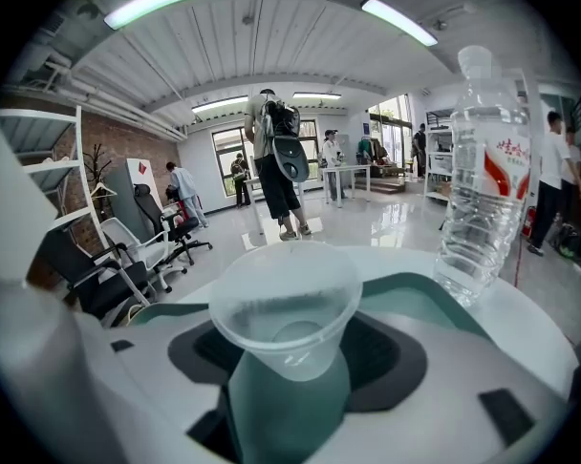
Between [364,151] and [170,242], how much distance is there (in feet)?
20.390

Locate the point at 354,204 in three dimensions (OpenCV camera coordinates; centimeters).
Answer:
(130.9, -56.5, 279.7)

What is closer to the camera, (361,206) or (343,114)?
(361,206)

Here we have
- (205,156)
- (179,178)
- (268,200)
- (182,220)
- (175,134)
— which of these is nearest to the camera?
(268,200)

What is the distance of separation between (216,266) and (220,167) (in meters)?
4.024

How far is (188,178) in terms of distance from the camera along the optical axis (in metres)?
2.504

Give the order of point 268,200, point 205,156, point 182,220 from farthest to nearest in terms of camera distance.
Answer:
point 205,156 → point 182,220 → point 268,200

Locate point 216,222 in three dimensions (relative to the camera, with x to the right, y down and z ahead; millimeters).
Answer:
(-1807, -226, 3281)

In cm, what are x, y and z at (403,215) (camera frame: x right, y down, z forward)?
(181.3, -27.5, 194.9)

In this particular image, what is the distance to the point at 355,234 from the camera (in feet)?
5.536

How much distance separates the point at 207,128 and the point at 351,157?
16.309ft

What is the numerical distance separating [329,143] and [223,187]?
3.549 meters

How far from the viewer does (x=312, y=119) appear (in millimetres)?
4283

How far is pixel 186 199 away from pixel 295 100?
3.975 metres

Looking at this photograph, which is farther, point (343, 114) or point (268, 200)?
point (343, 114)

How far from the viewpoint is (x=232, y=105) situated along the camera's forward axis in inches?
118.47

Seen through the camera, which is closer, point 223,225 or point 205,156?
point 223,225

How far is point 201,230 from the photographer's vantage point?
2.918 m

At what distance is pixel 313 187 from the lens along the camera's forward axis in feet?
17.481

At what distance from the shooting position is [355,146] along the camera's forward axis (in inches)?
192.36

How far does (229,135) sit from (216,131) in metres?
0.448

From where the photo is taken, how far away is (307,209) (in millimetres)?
2960

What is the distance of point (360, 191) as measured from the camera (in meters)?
3.932
